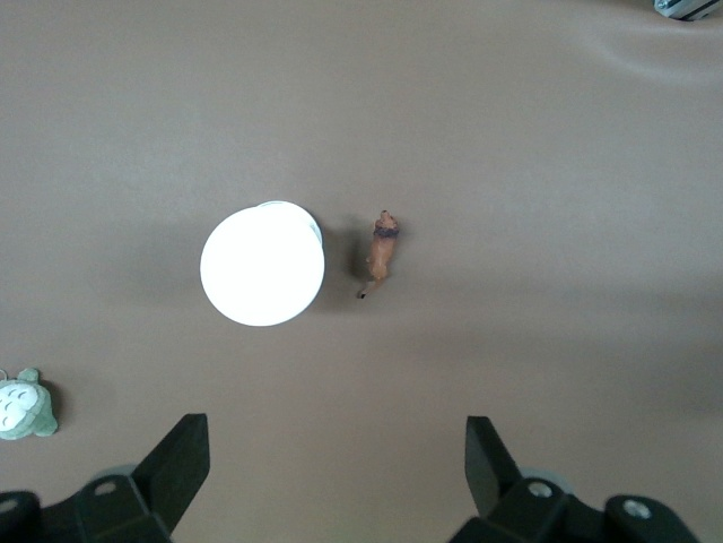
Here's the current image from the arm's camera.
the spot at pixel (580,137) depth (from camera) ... 65.0 cm
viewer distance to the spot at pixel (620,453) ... 71.5 cm
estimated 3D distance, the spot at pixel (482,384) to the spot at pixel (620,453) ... 27.0 cm
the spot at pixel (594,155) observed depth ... 65.5 cm
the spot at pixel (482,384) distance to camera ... 68.2 cm
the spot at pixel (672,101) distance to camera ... 65.5 cm
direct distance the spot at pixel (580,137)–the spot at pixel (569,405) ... 41.7 cm
